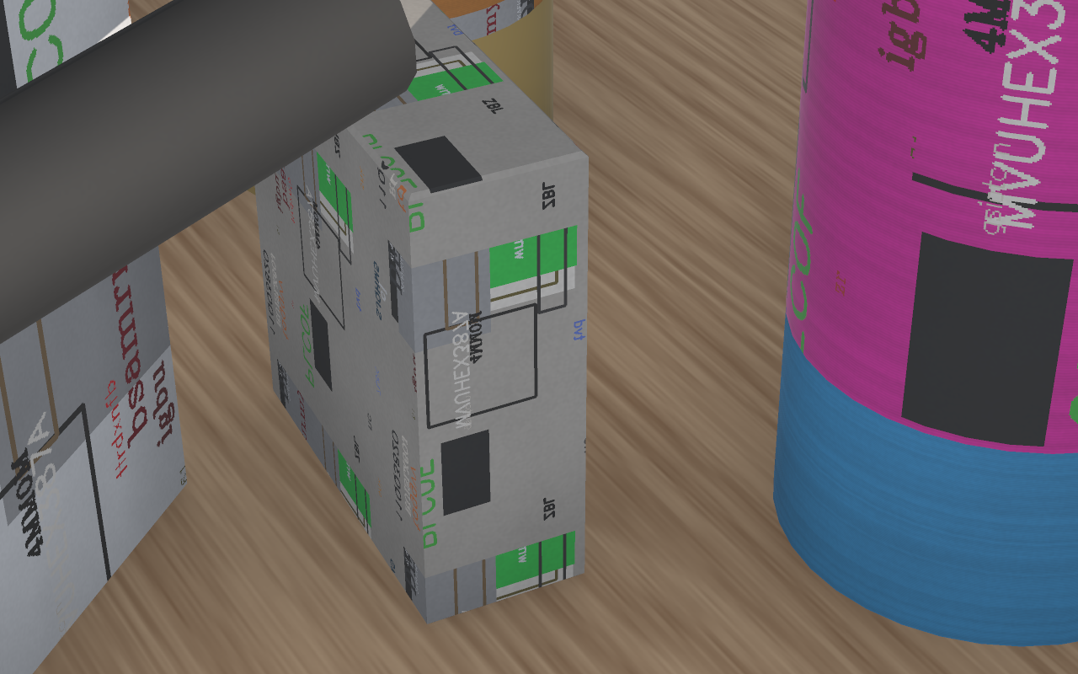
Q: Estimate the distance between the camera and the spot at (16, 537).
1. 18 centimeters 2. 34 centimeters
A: 2
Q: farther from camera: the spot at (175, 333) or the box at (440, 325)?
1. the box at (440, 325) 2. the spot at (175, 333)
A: 2
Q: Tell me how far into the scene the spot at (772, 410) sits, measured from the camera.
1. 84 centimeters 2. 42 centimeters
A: 2
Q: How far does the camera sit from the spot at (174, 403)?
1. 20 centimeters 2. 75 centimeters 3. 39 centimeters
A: 3
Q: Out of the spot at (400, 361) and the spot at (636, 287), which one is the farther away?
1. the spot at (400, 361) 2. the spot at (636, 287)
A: 2
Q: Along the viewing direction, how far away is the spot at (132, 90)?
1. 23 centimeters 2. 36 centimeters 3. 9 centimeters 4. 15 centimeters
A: 1
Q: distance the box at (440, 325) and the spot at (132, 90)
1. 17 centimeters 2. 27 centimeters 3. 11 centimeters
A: 3
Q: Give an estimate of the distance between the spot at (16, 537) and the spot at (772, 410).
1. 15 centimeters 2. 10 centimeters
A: 1
